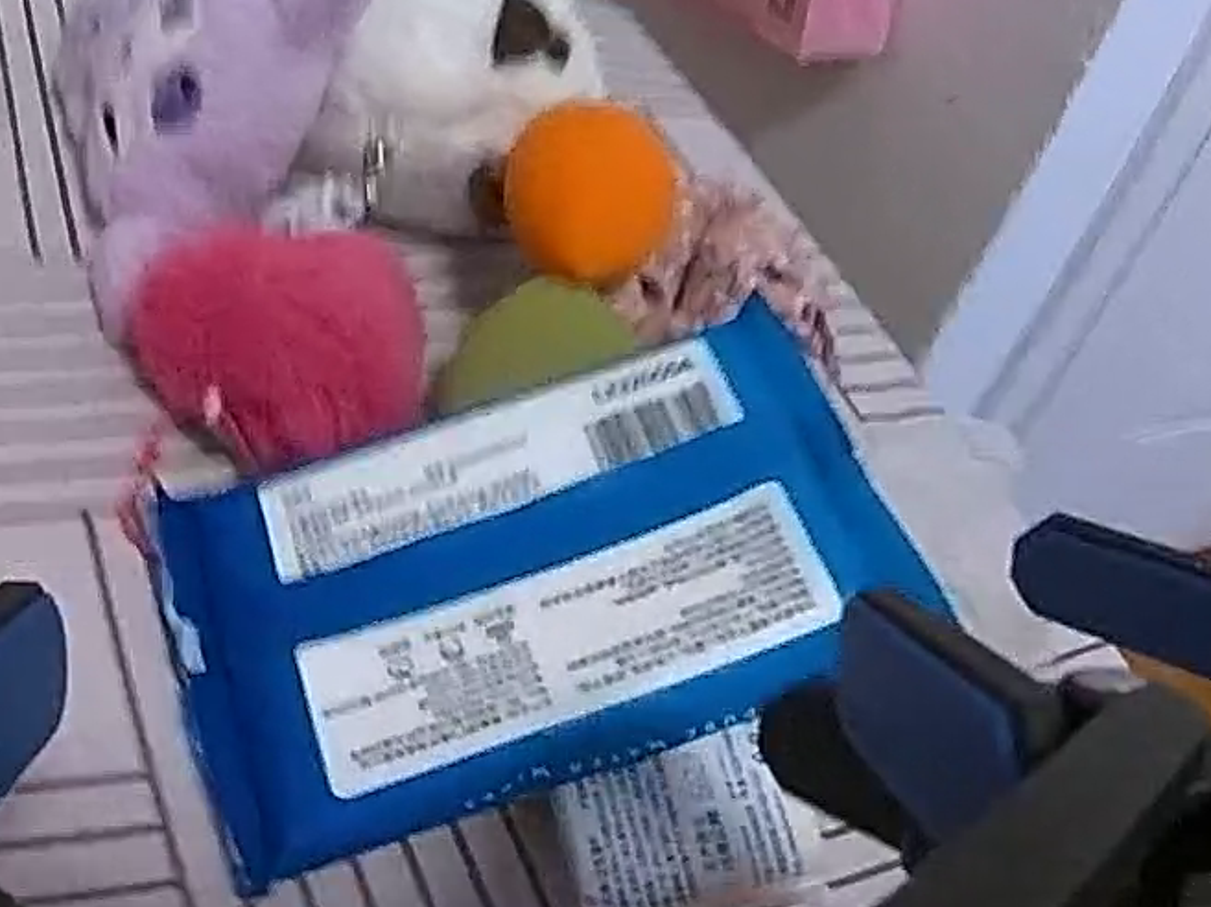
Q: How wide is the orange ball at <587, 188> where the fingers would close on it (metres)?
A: 0.040 metres
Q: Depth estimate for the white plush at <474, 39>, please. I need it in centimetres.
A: 31.8 centimetres
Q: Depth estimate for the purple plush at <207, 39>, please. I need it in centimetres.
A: 30.3 centimetres
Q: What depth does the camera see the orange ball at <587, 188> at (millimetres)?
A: 298 millimetres
